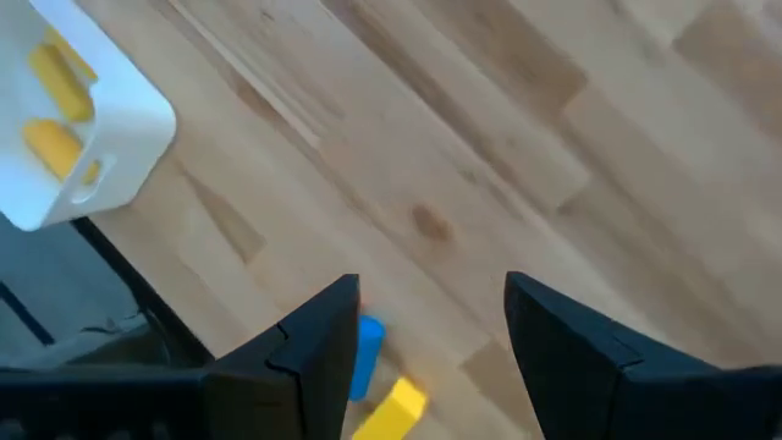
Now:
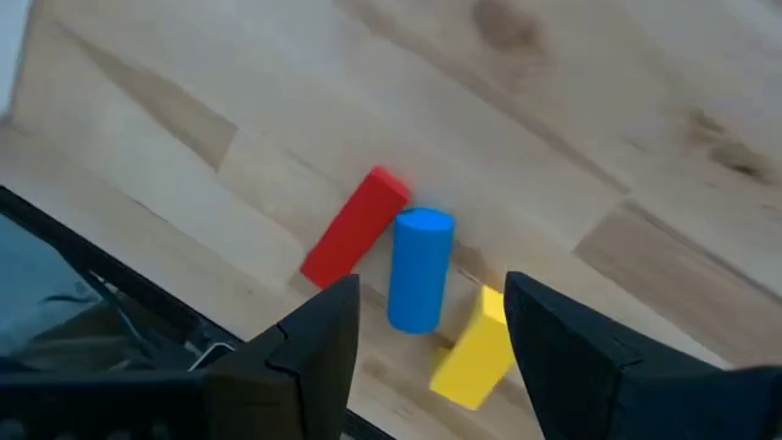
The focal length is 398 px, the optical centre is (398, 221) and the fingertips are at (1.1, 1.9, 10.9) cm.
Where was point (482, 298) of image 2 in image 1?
[394, 385]
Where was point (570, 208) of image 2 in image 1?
[459, 338]
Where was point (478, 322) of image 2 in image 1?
[386, 401]
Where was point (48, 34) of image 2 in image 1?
[170, 171]
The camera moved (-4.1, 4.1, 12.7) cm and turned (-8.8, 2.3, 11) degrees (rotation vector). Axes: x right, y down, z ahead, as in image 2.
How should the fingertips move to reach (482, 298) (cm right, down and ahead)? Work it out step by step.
In image 1: (394, 385)
Lens distortion: small
Without the rotation = (394, 385) rotated by (8.8, -2.3, -11) degrees = (403, 317)
Shift in x = 403 − 482 = -79 px
Pixels from centre = 403 − 398 = 5 px
Depth = (focal length × move right − pixels from centre × move ahead) / shift = (398 × (-4.1) − 5 × 12.7) / (-79) = (-1631.8 − 63.5) / (-79) = -1695.3 / (-79) = 21.5 cm
Right of the camera = (x − centre x) × depth / focal length = (482 − 398) × 21.5 / 398 = 4.5 cm
Down from the camera = (y − centre y) × depth / focal length = (298 − 221) × 21.5 / 398 = 4.2 cm
Offset = (right, down, depth) − fingertips = (4.5, 4.2, 21.5) − (1.1, 1.9, 10.9) = (3.4, 2.3, 10.6) cm
Would closing now pinch that exact spot? no
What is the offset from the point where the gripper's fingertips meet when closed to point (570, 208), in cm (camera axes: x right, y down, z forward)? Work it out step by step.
In image 1: (459, 338)
Lens distortion: small
Without the rotation = (459, 338) rotated by (8.8, -2.3, -11) degrees = (456, 262)
Shift in x = 456 − 570 = -114 px
Pixels from centre = 456 − 398 = 58 px
Depth = (focal length × move right − pixels from centre × move ahead) / shift = (398 × (-4.1) − 58 × 12.7) / (-114) = (-1631.8 − 736.6) / (-114) = -2368.4 / (-114) = 20.8 cm
Right of the camera = (x − centre x) × depth / focal length = (570 − 398) × 20.8 / 398 = 9.0 cm
Down from the camera = (y − centre y) × depth / focal length = (208 − 221) × 20.8 / 398 = -0.7 cm
Offset = (right, down, depth) − fingertips = (9.0, -0.7, 20.8) − (1.1, 1.9, 10.9) = (7.9, -2.6, 9.9) cm
Would closing now pinch that exact spot? no
